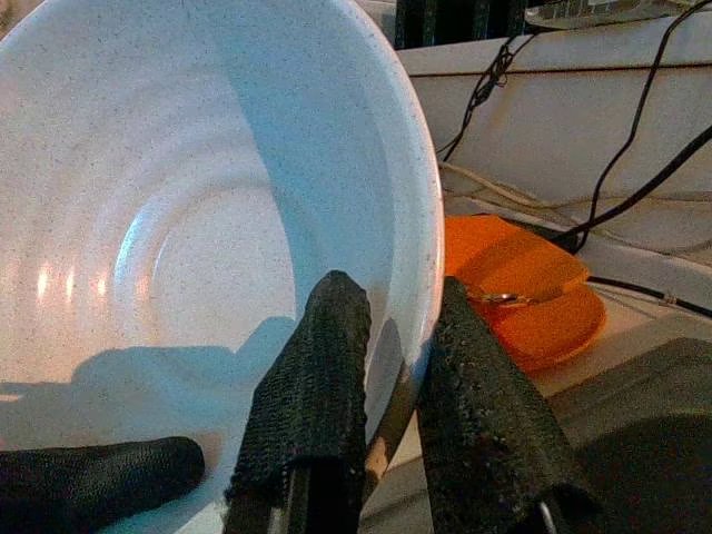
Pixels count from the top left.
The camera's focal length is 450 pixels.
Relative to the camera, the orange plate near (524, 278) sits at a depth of 36.4cm.
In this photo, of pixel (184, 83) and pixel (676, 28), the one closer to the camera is pixel (184, 83).
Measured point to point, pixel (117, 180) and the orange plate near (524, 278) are 30.6cm apart.
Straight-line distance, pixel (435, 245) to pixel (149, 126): 12.0cm.
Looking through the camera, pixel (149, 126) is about 15.2cm away.
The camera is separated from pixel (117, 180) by 15.7cm.
